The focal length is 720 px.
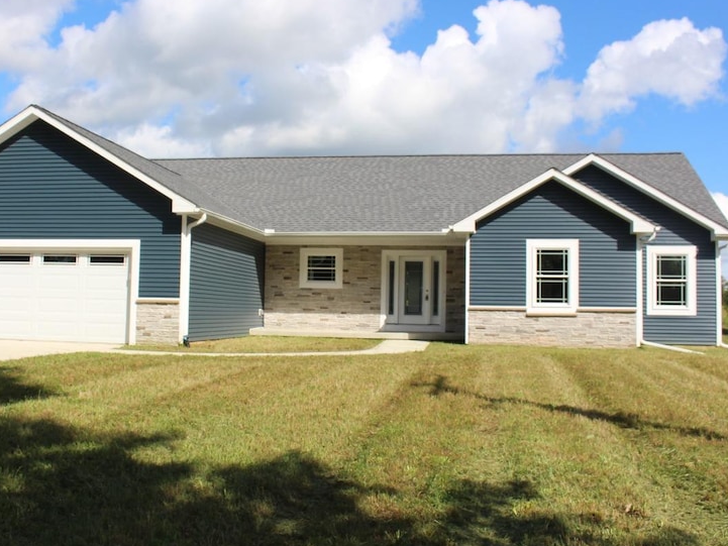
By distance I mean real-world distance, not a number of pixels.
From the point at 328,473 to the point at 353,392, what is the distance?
351cm

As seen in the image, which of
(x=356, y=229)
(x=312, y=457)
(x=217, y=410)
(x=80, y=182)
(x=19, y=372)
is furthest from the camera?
(x=356, y=229)

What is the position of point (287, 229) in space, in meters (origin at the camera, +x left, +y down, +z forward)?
(2.05, -1.16, 19.16)

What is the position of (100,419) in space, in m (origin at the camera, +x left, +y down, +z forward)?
(2.40, 1.34, 6.46)

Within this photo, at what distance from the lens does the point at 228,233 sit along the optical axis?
688 inches

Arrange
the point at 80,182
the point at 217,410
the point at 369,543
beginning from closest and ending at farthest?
1. the point at 369,543
2. the point at 217,410
3. the point at 80,182

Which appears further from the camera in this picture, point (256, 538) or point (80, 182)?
point (80, 182)

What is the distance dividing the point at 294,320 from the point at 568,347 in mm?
7273

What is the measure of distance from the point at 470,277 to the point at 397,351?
12.5ft

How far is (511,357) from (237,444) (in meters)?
8.65

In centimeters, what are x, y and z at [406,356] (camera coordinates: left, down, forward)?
(-77, 153, 1331)

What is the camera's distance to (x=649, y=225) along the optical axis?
16.6 m

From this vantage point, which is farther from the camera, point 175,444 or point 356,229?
point 356,229

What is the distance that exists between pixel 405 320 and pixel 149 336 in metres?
7.35

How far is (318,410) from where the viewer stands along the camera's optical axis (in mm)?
7331

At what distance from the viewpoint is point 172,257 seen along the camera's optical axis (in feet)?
49.5

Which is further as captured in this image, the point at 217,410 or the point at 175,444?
the point at 217,410

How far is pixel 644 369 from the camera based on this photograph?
1199cm

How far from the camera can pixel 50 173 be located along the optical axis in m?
15.7

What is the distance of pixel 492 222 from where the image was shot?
57.3 feet

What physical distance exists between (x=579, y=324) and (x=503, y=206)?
10.7 feet

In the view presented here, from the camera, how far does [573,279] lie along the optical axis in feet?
56.2

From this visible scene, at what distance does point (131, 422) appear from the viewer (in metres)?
6.43
